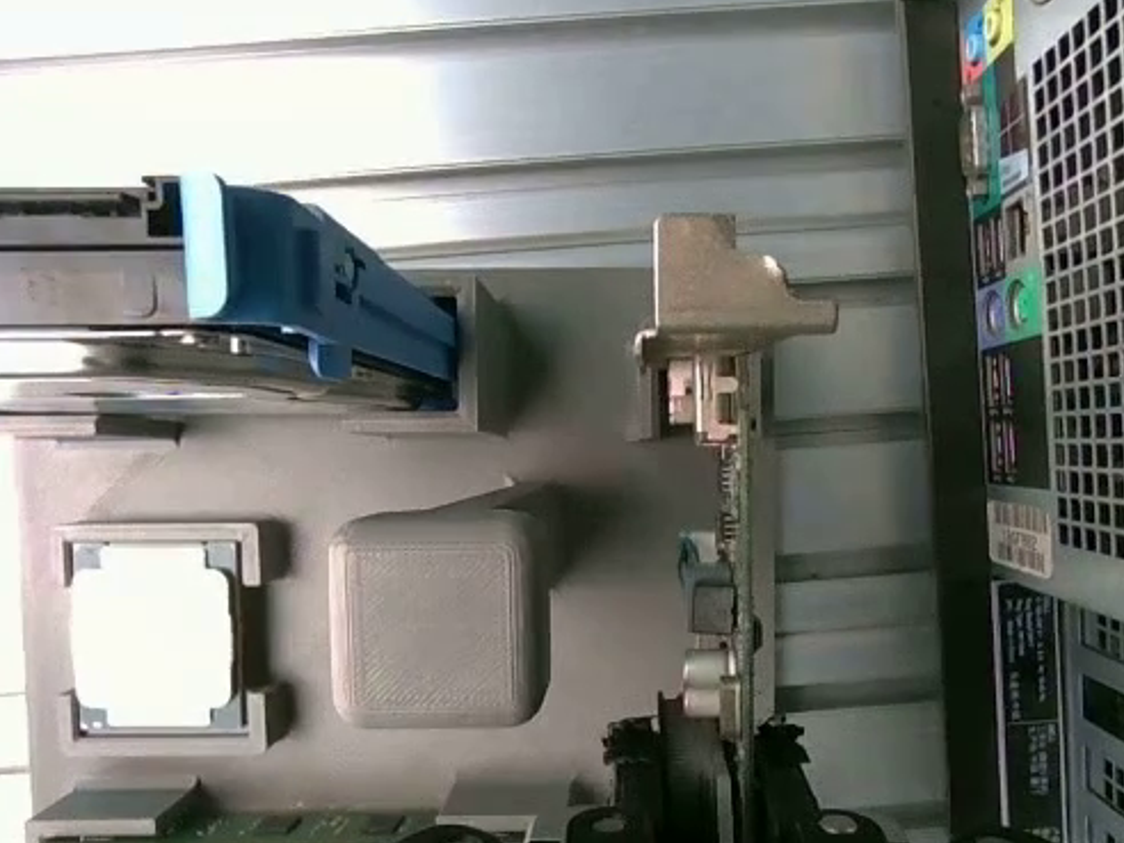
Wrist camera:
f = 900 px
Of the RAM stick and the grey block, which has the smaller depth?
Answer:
The grey block
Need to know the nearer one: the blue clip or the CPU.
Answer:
The blue clip
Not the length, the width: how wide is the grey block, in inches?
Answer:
1.1 in
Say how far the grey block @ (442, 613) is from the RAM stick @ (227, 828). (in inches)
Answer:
7.0 in
